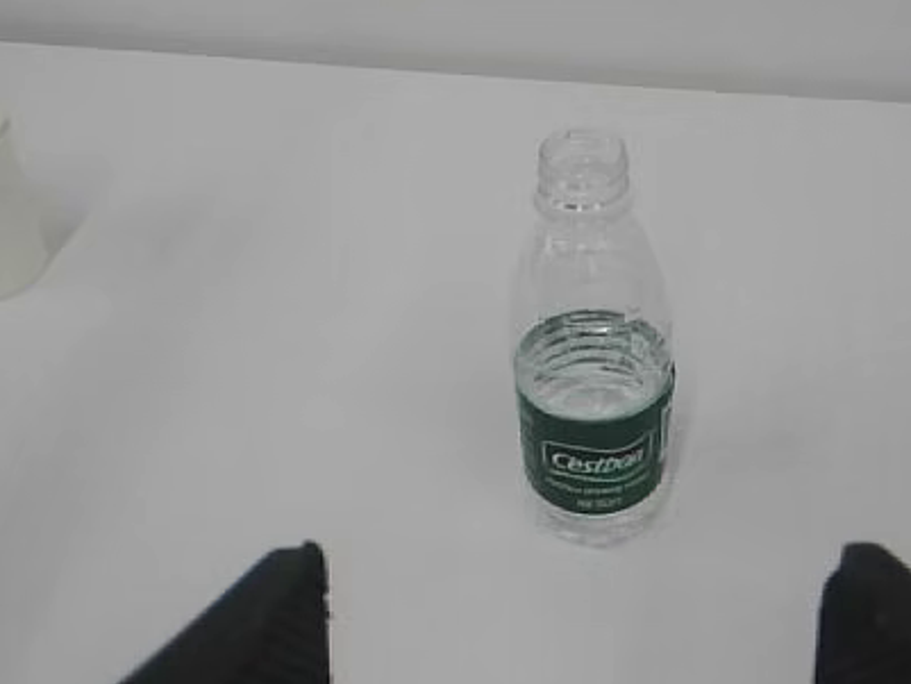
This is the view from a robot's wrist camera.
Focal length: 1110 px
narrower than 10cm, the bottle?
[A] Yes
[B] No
[A]

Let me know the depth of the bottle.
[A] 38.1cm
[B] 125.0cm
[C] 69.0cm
[A]

